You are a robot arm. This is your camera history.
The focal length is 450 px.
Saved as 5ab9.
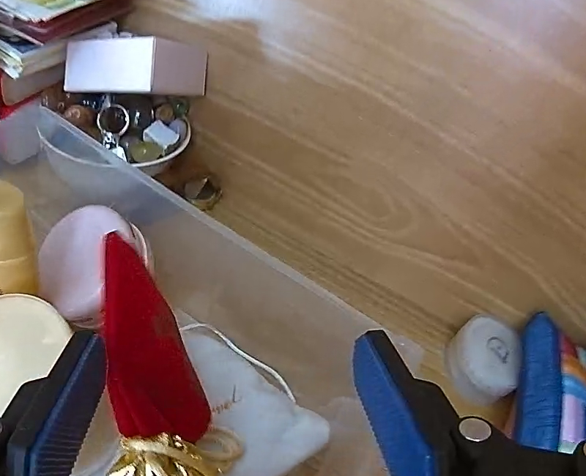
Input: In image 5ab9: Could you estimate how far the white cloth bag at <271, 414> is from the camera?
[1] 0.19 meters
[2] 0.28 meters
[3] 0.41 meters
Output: 1
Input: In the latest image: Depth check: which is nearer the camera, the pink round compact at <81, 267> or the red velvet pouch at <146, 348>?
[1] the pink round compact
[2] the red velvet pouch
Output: 2
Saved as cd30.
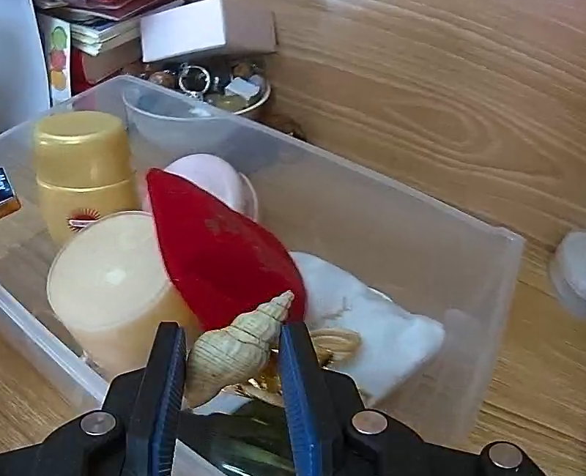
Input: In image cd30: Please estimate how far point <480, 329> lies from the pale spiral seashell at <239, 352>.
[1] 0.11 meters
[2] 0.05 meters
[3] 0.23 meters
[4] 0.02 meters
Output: 1
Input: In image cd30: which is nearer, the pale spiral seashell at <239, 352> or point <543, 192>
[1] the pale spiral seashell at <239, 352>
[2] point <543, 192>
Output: 1
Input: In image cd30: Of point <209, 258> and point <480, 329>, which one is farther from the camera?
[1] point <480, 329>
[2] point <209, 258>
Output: 1
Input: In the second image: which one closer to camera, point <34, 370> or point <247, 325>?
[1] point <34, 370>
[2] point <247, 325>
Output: 2
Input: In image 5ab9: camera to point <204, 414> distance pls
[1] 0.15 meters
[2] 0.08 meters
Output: 1
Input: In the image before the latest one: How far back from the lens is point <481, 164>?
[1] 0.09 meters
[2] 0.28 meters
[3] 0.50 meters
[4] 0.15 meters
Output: 2
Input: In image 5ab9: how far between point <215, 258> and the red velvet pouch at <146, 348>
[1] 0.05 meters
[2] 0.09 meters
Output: 2
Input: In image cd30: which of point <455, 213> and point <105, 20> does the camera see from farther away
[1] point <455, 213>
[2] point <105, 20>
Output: 2
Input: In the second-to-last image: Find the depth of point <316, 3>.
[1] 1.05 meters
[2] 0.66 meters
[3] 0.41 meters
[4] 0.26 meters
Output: 4
